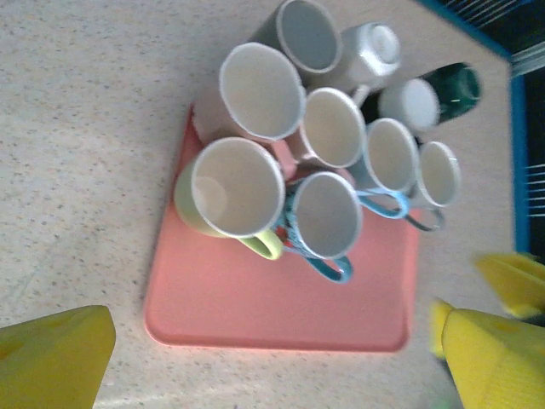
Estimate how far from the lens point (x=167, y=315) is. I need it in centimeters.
32.9 cm

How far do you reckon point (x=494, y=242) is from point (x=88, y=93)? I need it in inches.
28.2 in

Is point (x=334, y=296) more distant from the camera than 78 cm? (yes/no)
no

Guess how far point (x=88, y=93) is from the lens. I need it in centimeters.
31.7 cm

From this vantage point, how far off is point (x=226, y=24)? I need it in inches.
15.7 in

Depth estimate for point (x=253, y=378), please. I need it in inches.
14.6 in

